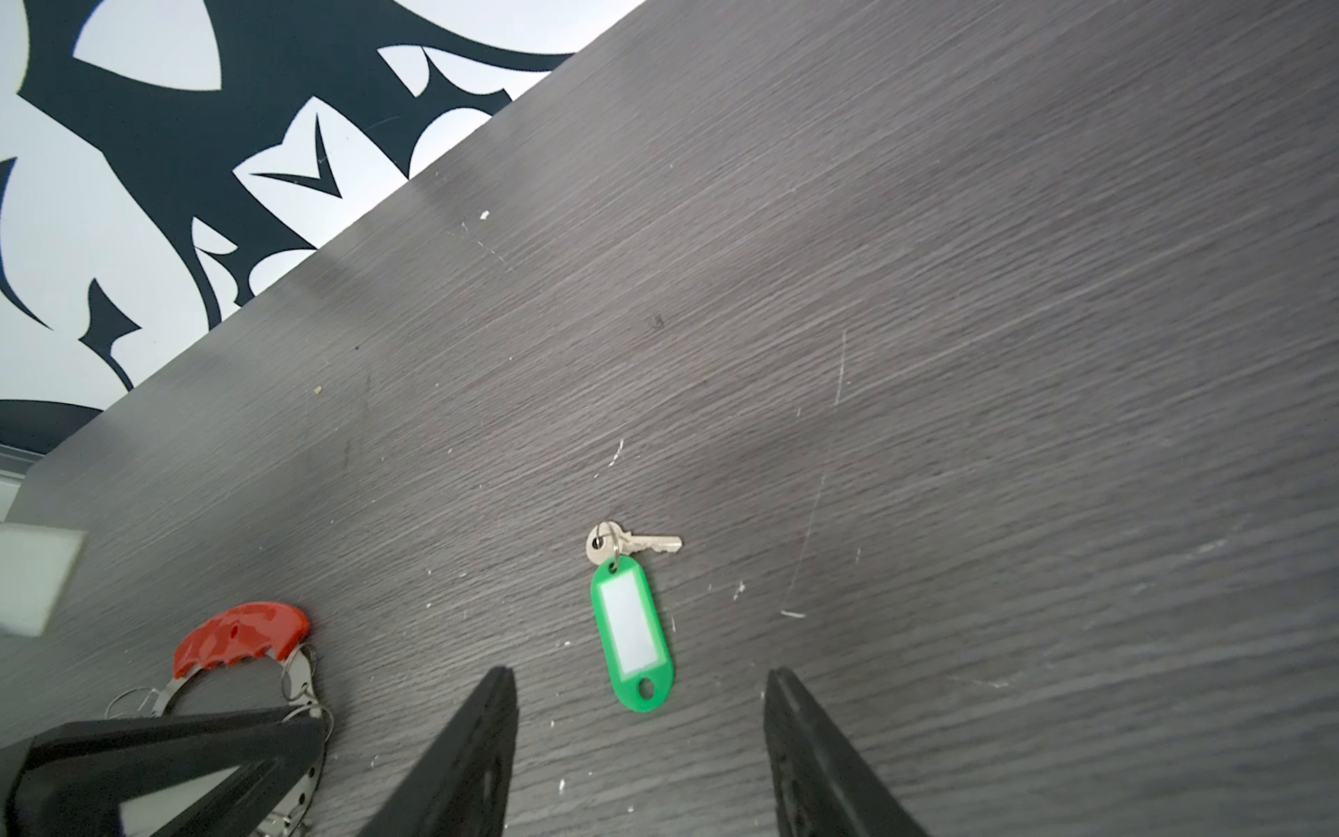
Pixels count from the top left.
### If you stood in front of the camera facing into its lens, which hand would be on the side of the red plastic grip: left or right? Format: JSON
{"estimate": "right"}

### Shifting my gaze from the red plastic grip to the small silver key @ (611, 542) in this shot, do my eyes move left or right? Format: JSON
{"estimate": "right"}

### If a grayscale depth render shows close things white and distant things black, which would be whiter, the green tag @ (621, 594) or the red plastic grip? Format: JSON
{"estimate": "the green tag"}

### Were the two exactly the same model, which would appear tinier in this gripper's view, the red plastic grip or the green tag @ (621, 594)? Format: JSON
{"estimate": "the red plastic grip"}

